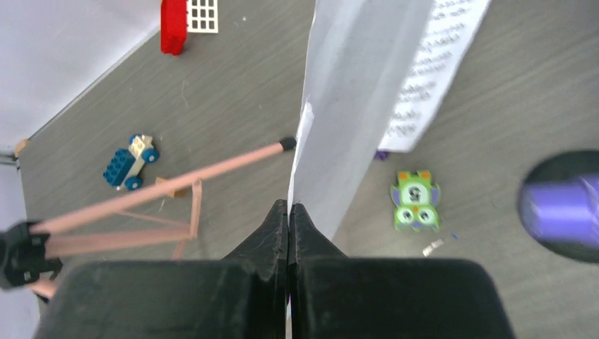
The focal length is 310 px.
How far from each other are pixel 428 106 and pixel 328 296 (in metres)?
0.315

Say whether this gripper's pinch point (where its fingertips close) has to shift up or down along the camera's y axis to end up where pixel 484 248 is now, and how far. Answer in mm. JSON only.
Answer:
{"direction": "down", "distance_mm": 67}

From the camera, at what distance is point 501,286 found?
332 millimetres

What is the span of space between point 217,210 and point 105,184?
29.4 cm

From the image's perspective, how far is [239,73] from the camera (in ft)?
1.669

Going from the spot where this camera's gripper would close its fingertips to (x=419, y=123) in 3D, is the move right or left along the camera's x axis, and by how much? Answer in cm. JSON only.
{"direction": "right", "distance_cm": 12.6}

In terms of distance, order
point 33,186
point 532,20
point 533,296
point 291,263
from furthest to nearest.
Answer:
point 33,186 → point 532,20 → point 533,296 → point 291,263

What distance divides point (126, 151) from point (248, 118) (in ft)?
0.796

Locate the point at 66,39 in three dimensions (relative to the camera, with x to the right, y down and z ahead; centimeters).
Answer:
(-44.3, -25.9, 58.4)

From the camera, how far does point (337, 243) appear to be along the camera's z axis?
0.412 metres

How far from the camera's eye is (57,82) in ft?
2.191

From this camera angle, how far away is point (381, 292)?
33 millimetres

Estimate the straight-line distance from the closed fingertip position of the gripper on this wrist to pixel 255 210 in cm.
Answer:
32.8

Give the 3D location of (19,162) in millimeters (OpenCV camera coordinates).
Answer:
(-711, -27, 778)

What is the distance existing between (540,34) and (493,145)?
133 millimetres

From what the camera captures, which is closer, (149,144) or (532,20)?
(532,20)

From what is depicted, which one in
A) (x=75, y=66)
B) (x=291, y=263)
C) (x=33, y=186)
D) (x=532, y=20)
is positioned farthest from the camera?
(x=33, y=186)

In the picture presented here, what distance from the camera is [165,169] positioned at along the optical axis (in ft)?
1.831

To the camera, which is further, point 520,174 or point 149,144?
point 149,144

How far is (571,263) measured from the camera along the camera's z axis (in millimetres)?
309

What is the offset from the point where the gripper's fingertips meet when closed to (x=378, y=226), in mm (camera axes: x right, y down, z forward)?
(109, 50, 243)

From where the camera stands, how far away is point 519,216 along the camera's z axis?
1.084ft

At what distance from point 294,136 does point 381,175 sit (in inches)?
5.46

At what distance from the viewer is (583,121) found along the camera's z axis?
0.316 m

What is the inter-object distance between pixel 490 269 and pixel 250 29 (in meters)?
0.486

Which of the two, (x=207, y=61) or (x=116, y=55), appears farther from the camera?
(x=116, y=55)

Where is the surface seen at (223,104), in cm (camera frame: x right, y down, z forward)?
(-12.2, -11.6, 51.7)
